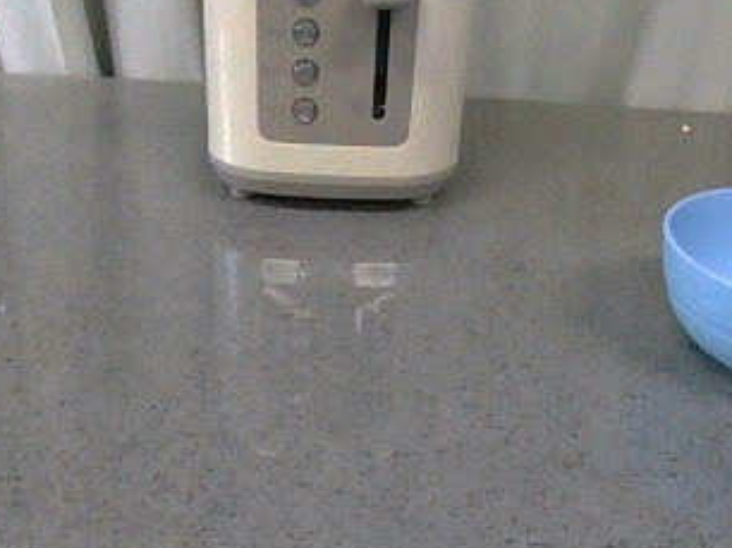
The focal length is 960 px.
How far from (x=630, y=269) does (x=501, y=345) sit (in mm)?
117

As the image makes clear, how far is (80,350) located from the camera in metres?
0.422

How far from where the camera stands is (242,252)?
0.520 m

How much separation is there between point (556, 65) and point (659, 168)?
16.5 centimetres

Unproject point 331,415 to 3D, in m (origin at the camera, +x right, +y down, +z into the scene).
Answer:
(-0.014, 0.058, 0.387)

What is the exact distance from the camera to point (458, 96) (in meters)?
0.555

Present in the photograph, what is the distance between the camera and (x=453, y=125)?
563 millimetres

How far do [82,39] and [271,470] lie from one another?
575 mm

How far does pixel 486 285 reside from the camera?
0.497 meters

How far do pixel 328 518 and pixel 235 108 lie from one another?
29.2 cm

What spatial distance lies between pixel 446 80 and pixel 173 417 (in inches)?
10.27

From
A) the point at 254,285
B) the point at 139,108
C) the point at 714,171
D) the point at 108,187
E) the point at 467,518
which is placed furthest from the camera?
the point at 139,108

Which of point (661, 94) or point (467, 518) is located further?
point (661, 94)

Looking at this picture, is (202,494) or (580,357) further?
(580,357)

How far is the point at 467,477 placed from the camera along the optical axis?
0.353 m

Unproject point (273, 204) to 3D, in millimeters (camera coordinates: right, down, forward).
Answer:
(-56, -41, 584)

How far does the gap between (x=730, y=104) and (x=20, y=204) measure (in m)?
0.557

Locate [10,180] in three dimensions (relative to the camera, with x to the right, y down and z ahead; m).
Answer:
(-0.223, -0.058, 0.606)

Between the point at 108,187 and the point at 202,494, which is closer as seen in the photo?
the point at 202,494

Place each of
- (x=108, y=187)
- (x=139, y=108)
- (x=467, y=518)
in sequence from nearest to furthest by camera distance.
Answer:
(x=467, y=518) → (x=108, y=187) → (x=139, y=108)

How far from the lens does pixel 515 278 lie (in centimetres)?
50.7

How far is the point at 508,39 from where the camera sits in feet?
2.579

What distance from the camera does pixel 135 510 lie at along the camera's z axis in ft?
1.071
